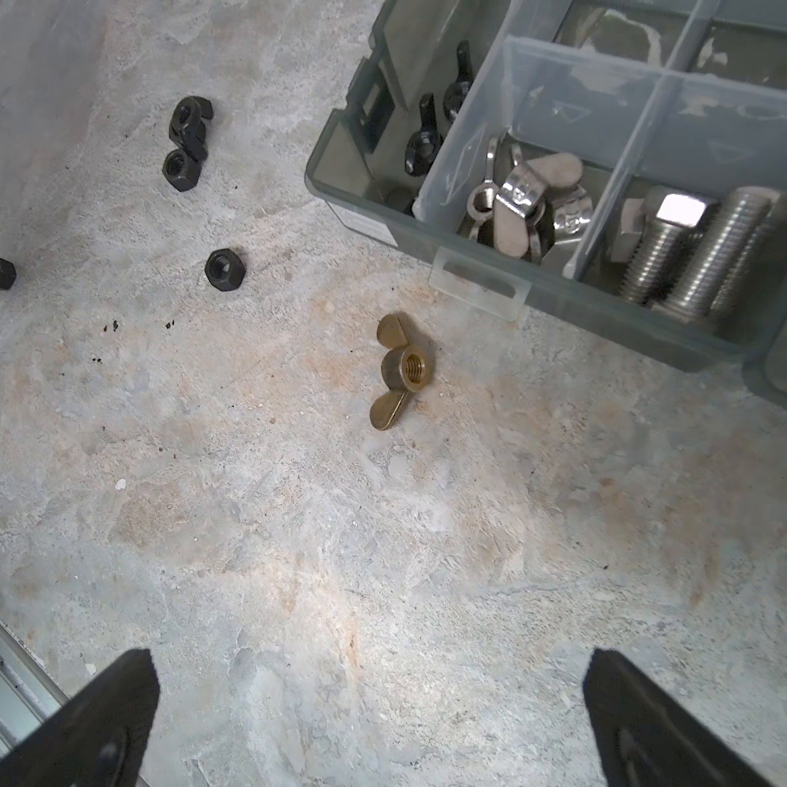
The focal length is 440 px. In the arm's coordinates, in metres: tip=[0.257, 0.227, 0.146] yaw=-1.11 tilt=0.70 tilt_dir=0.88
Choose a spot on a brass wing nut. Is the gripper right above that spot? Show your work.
Brass wing nut: at (400, 371)
Spot straight below the gripper: (453, 570)
Gap right in the image ≈ -0.019 m
Gap up in the image ≈ 0.091 m
Image right, in the arm's axes = (cos(yaw), sin(yaw)) = (cos(-1.11), sin(-1.11)) = (0.445, -0.896)
Image up, in the arm's axes = (-sin(yaw), cos(yaw)) = (0.896, 0.445)
Move = gap right × image right + gap up × image up = -0.019 × (0.445, -0.896) + 0.091 × (0.896, 0.445) = (0.073, 0.058) m
New position = tip + move = (0.257, 0.227) + (0.073, 0.058) = (0.330, 0.285) m
Distance to move = √(0.073² + 0.058²) = 0.093 m
Lined up (within 0.02 m)? 0.093 ≥ 0.02, so no
